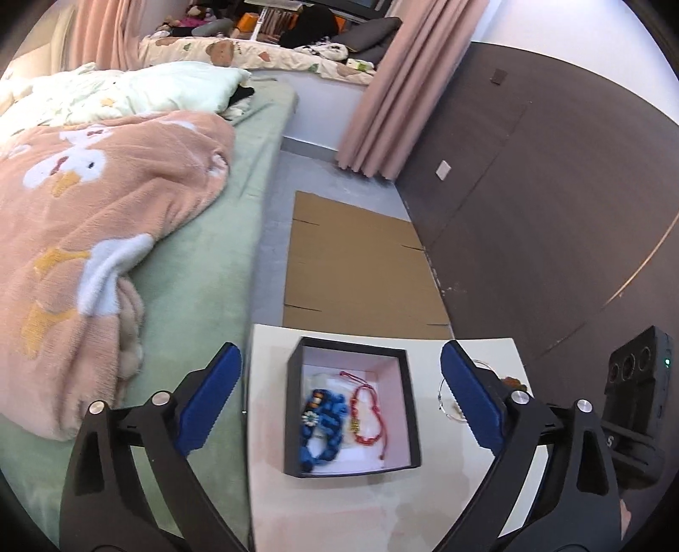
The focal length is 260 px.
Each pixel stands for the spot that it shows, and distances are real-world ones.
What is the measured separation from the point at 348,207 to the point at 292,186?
1.056 feet

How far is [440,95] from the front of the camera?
4.062ft

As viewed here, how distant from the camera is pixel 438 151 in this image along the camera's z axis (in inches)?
52.13

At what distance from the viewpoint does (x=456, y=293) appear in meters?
1.068

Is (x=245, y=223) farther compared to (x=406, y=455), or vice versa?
(x=245, y=223)

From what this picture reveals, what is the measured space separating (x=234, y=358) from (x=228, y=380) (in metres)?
0.011

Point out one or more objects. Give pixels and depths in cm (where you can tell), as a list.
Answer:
- dark wall panel (531,191): 73.7 cm
- white table (331,510)
- red cord bracelet (366,414)
- blue beaded bracelet (325,427)
- black jewelry box (293,408): 18.8 cm

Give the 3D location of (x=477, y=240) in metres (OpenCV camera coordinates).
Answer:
(0.582, -0.132, 0.989)

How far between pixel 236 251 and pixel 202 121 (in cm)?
30.1

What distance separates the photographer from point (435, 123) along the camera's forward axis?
1370mm

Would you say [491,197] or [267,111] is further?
[491,197]

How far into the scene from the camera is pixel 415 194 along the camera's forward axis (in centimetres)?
151.0

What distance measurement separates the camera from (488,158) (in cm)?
95.4

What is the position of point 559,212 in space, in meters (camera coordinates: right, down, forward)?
(0.727, -0.198, 0.620)

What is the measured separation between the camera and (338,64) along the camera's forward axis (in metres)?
1.191

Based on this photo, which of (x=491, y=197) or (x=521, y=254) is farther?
(x=491, y=197)

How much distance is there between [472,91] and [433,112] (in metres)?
0.375

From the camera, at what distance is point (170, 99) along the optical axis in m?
0.430
